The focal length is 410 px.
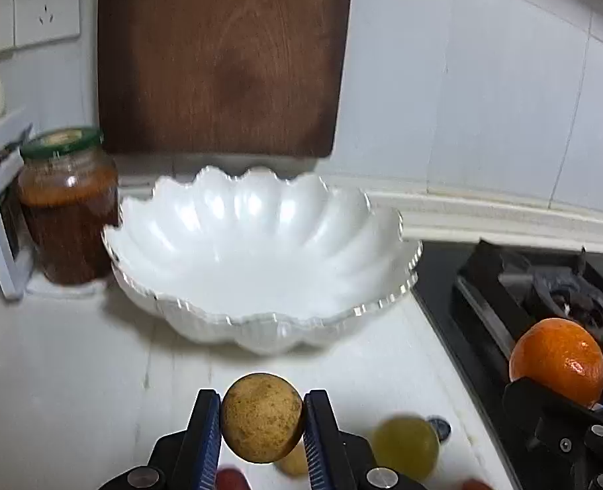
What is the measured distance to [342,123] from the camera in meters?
0.490

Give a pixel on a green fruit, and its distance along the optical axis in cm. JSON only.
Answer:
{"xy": [406, 447], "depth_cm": 20.9}

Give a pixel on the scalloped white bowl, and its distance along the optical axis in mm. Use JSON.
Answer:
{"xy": [199, 218], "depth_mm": 444}

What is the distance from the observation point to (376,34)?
437 mm

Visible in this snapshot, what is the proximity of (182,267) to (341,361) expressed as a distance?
0.596 feet

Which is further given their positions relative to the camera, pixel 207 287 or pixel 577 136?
pixel 577 136

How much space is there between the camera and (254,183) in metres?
0.483

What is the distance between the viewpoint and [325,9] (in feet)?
1.270

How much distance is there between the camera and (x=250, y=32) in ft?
1.278

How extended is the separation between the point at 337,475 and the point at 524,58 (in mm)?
596

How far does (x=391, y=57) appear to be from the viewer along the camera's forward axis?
454 mm

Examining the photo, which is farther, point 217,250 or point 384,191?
point 384,191

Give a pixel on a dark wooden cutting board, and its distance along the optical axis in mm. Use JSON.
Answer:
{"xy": [226, 0], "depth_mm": 367}

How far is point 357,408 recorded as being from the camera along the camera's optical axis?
27.9cm

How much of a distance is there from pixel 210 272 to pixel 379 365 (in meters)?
0.187

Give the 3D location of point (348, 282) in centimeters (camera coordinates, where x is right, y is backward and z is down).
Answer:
(4.7, -40.0, 3.6)

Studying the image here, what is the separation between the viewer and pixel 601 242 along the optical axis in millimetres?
632

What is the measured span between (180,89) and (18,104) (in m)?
0.213

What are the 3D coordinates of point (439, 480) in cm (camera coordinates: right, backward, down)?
(9.7, -22.8, 15.2)

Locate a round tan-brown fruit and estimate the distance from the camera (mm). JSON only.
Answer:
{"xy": [262, 416], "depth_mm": 104}
